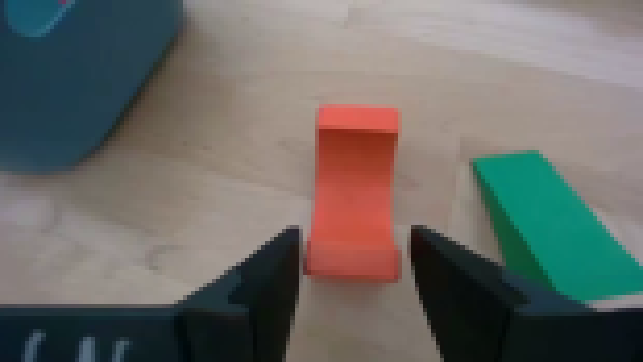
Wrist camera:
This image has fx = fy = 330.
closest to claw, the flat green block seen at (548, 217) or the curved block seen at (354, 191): The curved block
